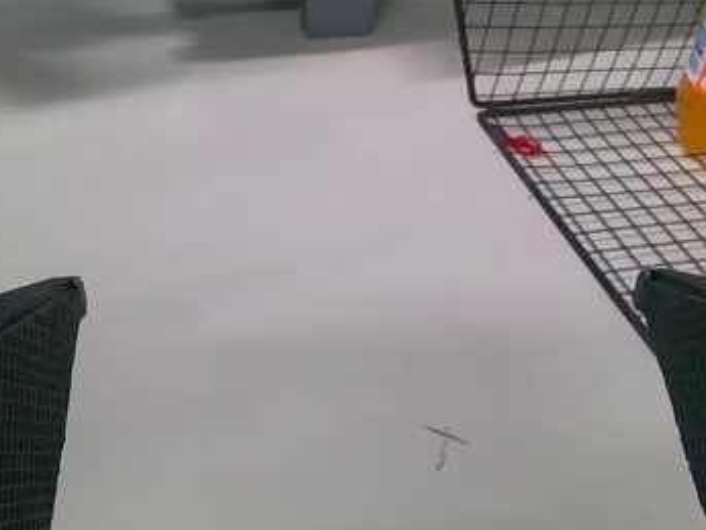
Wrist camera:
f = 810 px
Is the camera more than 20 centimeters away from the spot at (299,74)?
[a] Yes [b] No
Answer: a
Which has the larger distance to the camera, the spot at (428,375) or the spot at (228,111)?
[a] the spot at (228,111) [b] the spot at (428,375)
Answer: a
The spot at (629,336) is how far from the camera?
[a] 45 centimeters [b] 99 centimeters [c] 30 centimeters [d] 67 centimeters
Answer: c
